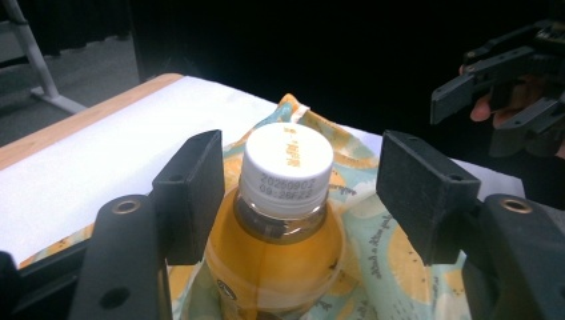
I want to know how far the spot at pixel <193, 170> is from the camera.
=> 7.9 centimetres
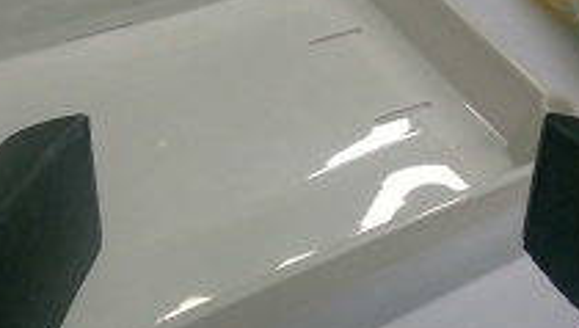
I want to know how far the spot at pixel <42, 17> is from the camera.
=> 30.5 centimetres
